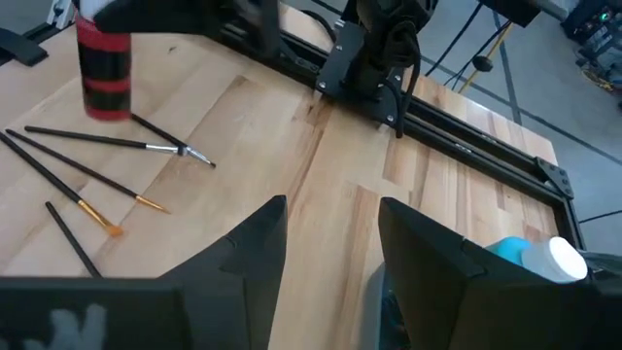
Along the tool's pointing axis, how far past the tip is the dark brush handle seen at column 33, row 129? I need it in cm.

~19.3 cm

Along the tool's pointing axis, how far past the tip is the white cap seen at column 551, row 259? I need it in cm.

~6.7 cm

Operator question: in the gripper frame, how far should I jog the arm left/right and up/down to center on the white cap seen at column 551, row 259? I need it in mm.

140 mm right / 60 mm down

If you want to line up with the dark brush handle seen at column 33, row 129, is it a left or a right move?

left

